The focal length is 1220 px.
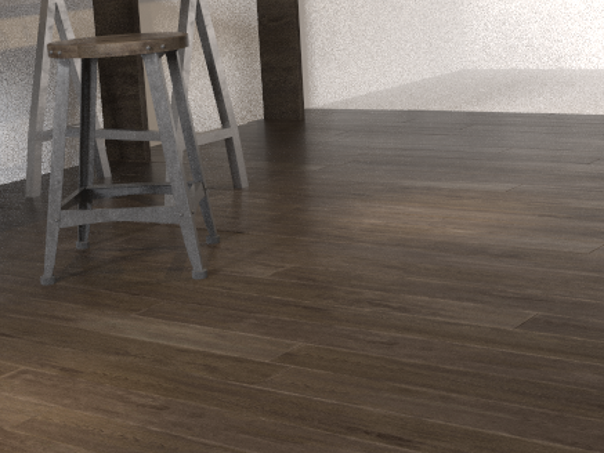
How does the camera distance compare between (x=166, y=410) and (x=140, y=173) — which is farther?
(x=140, y=173)

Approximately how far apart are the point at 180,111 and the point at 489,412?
131cm

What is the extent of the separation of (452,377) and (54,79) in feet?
8.21

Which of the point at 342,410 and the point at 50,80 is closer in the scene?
the point at 342,410

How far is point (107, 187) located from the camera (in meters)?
2.92

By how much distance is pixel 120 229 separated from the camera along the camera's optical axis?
125 inches

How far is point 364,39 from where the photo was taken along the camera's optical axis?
5750 mm

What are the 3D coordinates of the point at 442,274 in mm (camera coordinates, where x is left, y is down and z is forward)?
(-291, 98, 2572)

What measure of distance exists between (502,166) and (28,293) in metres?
1.67

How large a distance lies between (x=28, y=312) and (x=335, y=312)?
63cm

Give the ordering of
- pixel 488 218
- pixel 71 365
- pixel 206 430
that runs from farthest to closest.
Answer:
pixel 488 218 > pixel 71 365 > pixel 206 430

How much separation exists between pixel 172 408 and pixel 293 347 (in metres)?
0.33

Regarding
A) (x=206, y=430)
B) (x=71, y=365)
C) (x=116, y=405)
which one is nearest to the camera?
(x=206, y=430)

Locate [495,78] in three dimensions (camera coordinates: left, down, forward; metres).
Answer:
(-0.95, -0.74, 6.11)

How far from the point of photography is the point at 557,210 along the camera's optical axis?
122 inches

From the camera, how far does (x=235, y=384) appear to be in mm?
1991

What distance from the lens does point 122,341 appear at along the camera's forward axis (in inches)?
88.3

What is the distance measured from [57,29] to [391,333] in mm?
1975

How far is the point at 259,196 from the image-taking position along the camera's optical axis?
3.50 meters

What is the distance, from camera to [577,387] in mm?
1908

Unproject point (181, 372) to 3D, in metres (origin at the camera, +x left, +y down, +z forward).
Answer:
(0.20, 0.25, 2.06)

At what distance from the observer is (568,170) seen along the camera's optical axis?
3610 millimetres

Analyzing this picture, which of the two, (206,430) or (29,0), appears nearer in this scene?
(206,430)
